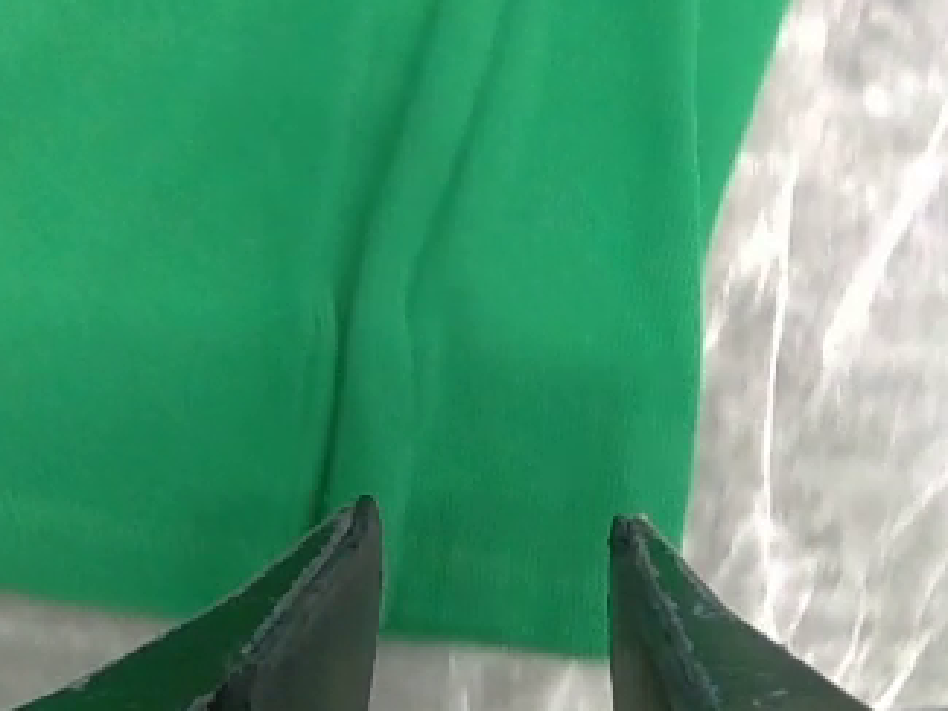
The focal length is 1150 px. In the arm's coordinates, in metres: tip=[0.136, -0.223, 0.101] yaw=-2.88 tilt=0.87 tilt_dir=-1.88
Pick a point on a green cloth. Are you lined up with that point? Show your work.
Green cloth: pixel (240, 106)
Where the gripper would land if it went straight down: (276, 427)
Gap right in the image ≈ -0.006 m
Gap up in the image ≈ 0.060 m
Image right, in the arm's axes = (cos(yaw), sin(yaw)) = (cos(-2.88), sin(-2.88)) = (-0.966, -0.259)
Image up, in the arm's axes = (-sin(yaw), cos(yaw)) = (0.259, -0.966)
Move = gap right · image right + gap up · image up = -0.006 · (-0.966, -0.259) + 0.060 · (0.259, -0.966) = (0.021, -0.056) m
New position = tip + move = (0.136, -0.223) + (0.021, -0.056) = (0.157, -0.279) m
Length of the move = √(0.021² + (-0.056)²) = 0.060 m
Lined up (within 0.02 m)? 0.060 ≥ 0.02, so no
